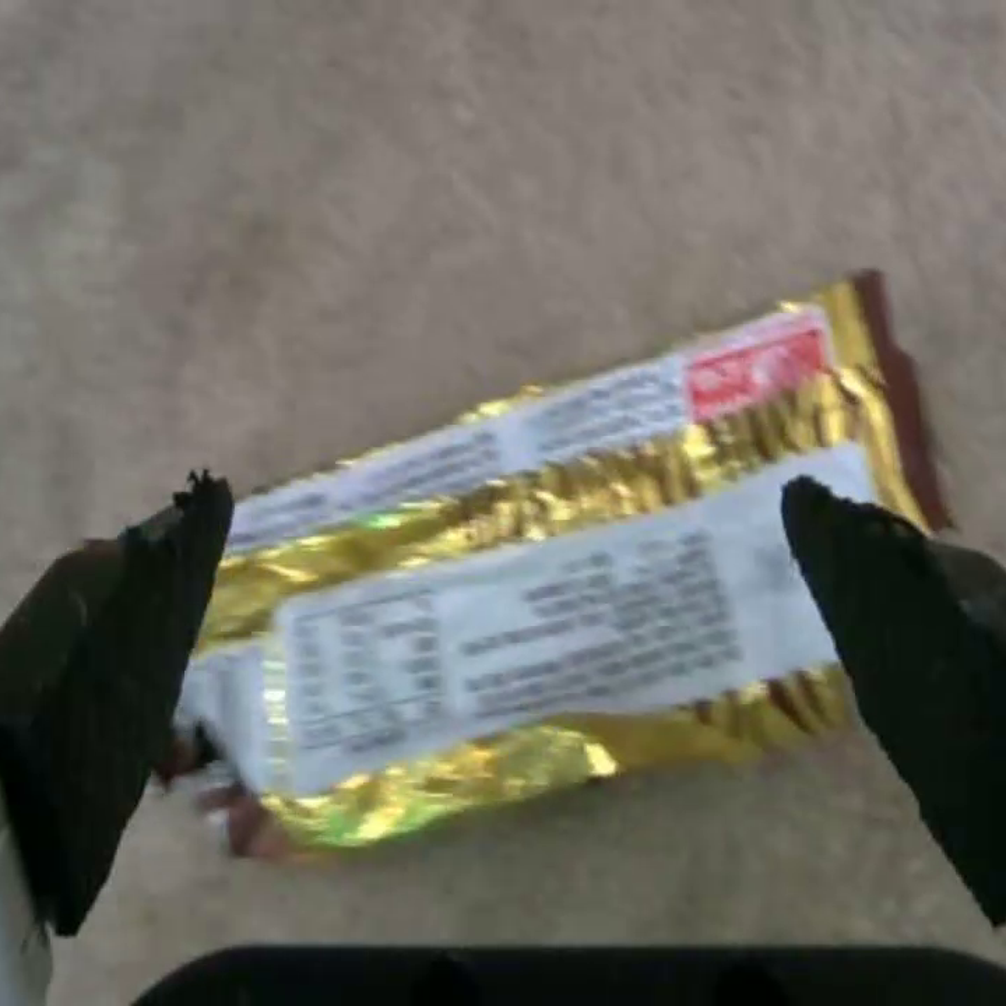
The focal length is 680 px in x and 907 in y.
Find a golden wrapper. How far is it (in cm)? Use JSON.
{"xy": [865, 403], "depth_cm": 14.4}
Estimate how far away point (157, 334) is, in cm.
18.3
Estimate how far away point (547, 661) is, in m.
0.14
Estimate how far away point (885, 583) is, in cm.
9.8
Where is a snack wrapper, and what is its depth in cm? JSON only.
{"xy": [600, 612], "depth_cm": 13.7}
